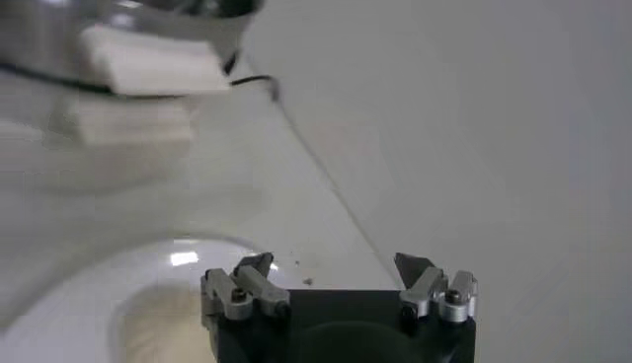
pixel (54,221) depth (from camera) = 28.5 cm
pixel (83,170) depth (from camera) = 31.8 cm
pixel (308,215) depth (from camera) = 46.0 cm
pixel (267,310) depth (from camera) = 14.2 cm
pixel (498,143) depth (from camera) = 38.5 cm
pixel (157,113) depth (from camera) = 24.1 cm
